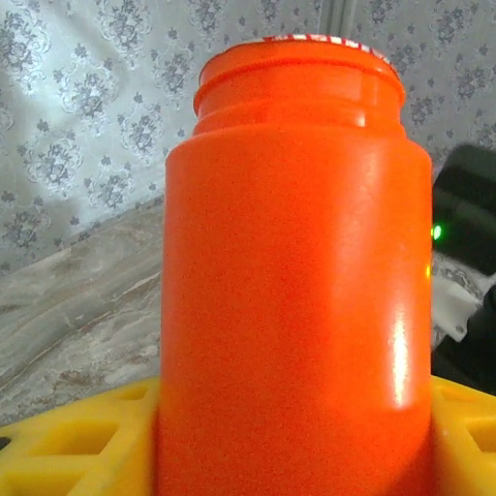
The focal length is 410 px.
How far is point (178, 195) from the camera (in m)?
0.067
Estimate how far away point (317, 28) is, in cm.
68.1
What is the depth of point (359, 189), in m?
0.060
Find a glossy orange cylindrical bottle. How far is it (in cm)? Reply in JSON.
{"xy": [295, 348], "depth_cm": 5.8}
